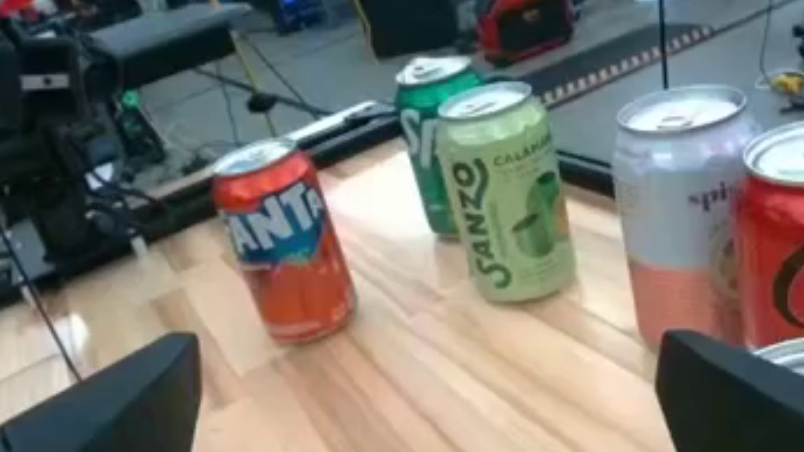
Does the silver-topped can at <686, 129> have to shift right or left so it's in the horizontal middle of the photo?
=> left
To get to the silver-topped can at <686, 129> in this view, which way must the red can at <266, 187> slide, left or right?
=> right
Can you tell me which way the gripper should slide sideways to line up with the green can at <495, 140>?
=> right
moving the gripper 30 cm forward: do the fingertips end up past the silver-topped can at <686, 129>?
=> yes
